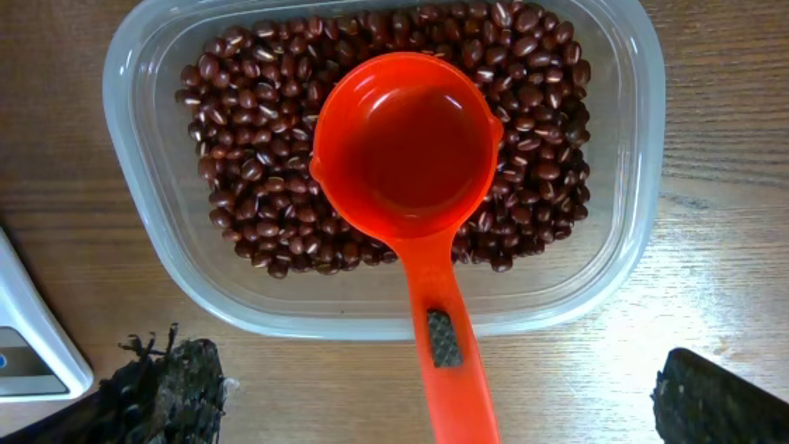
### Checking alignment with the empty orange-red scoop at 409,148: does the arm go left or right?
left

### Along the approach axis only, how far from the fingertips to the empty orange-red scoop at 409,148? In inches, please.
about 2.8 inches

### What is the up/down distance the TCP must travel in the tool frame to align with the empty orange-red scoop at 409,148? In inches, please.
up by 1.0 inches

